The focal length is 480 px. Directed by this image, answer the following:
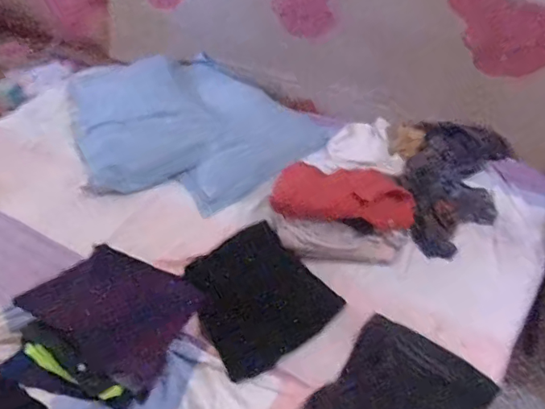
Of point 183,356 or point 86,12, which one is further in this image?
point 86,12

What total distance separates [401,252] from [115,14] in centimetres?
171.9

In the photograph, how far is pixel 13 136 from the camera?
5.759 ft

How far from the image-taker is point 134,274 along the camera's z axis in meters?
1.03

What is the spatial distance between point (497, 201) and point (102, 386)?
0.99 meters

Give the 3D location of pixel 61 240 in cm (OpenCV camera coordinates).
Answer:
(-55.9, 9.5, 126.5)

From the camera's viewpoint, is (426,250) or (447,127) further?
(447,127)

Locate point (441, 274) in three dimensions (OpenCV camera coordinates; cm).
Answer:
(38.8, 16.2, 109.5)

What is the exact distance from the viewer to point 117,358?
91.4cm

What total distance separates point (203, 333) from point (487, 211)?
0.74 metres

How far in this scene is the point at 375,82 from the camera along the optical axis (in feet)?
5.07

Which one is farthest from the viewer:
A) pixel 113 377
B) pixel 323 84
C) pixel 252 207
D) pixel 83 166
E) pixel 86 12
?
pixel 86 12

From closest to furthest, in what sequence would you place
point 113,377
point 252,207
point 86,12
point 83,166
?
point 113,377 < point 252,207 < point 83,166 < point 86,12

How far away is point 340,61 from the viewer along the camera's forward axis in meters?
1.57

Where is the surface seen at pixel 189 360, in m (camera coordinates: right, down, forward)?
(-0.166, 0.312, 0.956)

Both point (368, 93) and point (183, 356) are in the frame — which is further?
point (368, 93)

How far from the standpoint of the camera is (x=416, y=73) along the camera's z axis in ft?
4.81

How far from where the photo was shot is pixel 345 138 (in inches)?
54.88

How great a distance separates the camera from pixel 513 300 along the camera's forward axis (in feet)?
3.48

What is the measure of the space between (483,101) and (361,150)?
1.279 feet

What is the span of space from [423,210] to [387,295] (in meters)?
0.25

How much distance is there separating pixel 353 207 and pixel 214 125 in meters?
0.57

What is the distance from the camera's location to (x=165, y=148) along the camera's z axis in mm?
1449
